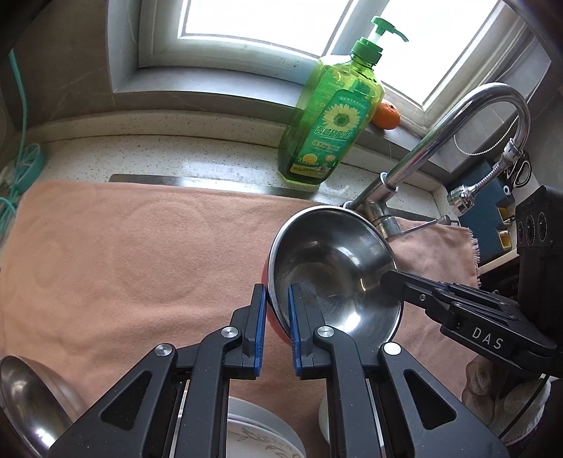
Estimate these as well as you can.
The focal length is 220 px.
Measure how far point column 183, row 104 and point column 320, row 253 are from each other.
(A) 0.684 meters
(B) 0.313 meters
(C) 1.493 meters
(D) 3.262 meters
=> B
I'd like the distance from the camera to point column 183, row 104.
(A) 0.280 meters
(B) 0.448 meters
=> A
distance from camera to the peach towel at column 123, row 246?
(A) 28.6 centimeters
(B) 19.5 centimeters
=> B
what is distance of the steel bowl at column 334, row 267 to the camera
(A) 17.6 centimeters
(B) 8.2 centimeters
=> A
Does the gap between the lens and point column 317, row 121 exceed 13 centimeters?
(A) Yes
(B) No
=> A
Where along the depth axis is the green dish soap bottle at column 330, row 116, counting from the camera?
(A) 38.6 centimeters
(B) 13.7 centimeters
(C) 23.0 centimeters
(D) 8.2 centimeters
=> C
